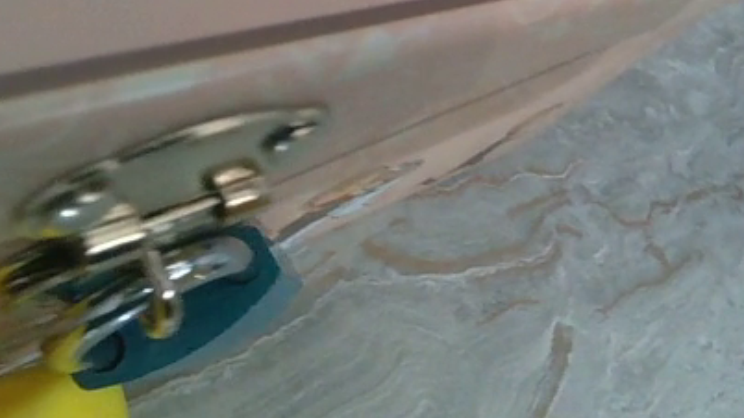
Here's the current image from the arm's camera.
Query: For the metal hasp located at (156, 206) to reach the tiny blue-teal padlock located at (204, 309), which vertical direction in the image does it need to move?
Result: Down
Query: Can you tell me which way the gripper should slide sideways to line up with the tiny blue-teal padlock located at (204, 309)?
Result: Left
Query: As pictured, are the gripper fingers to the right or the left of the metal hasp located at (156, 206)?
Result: Right
